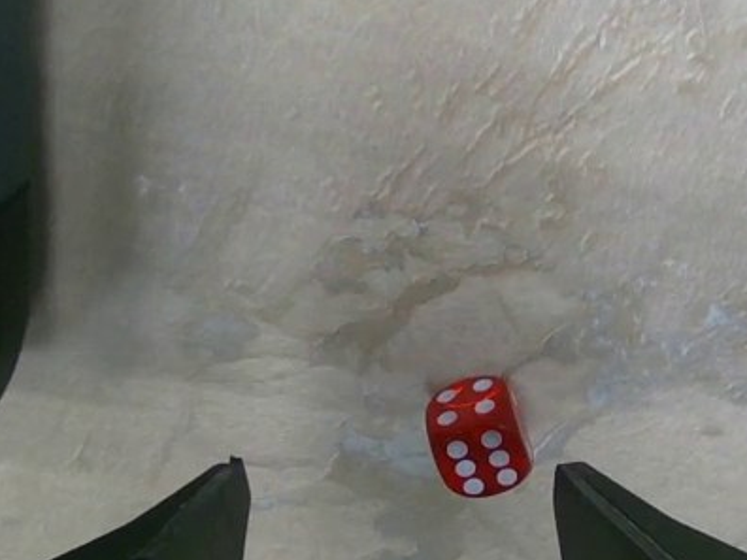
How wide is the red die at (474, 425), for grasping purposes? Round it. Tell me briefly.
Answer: 2 cm or so.
